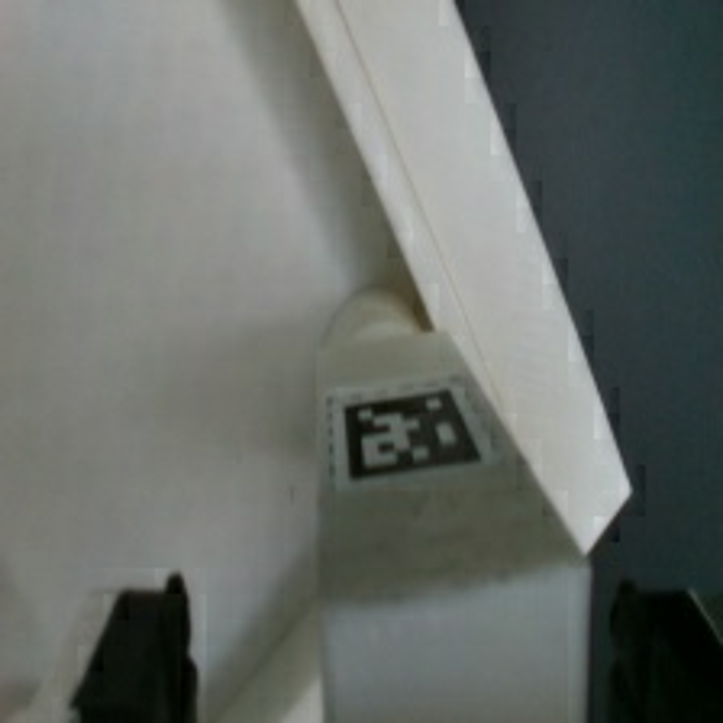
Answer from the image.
Q: distance camera point x=598, y=550
In cm, please.
A: 16.5 cm.
Q: distance camera point x=592, y=111
In cm, please.
A: 14.6 cm.
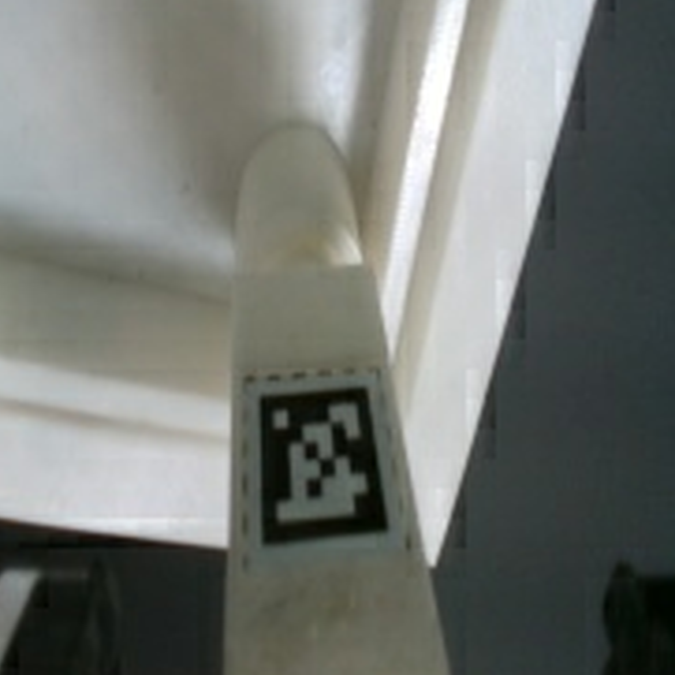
Q: distance camera point x=617, y=505
In cm, please.
A: 22.5 cm.
Q: distance camera point x=497, y=65
In cm, please.
A: 12.7 cm.
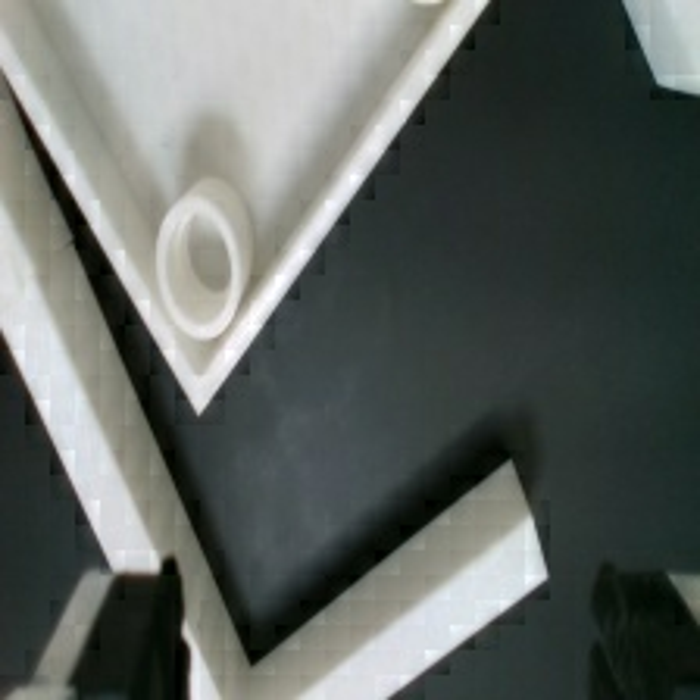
Q: distance camera point x=526, y=529
In cm, please.
A: 21.8 cm.
Q: distance camera point x=301, y=410
In cm, please.
A: 23.9 cm.
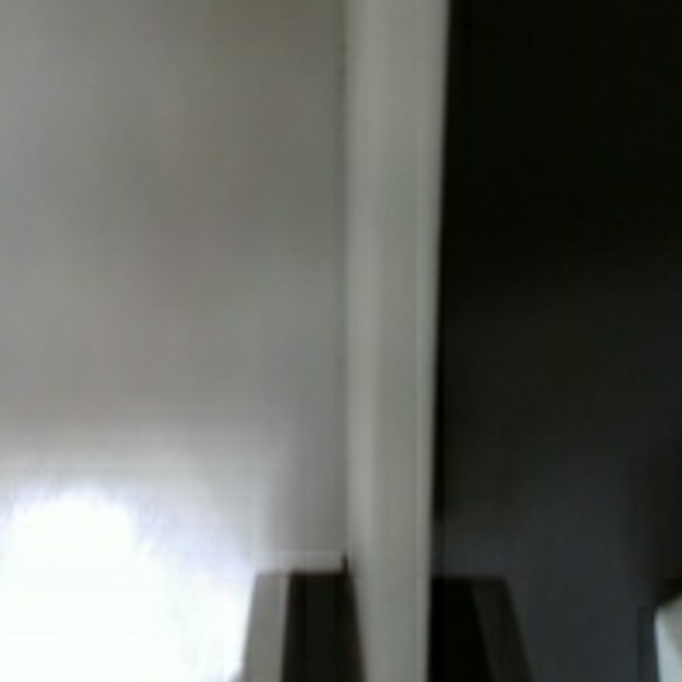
Q: distance camera point x=628, y=573
In cm, please.
A: 10.6 cm.
Q: distance camera point x=587, y=105
In cm, please.
A: 8.7 cm.
